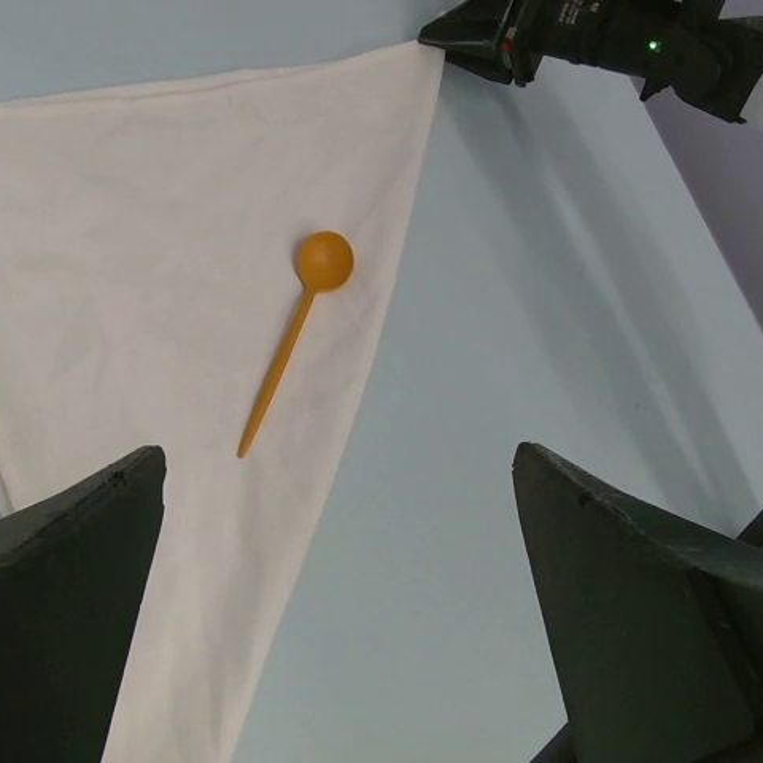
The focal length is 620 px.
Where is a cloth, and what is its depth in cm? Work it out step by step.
Location: (108, 234)
Edges: (160, 84), (241, 728)
Size in the image = √((241 - 160)² + (728 - 84)²) = 649 px
Real size ≈ 42.5 cm
Depth = focal length · real size / size in the image = 620 · 42.5 / 649 = 40.6 cm
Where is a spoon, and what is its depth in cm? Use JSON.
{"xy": [325, 266], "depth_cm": 44.6}
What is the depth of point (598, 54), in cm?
50.2
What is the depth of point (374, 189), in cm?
50.6
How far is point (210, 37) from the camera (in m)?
0.473
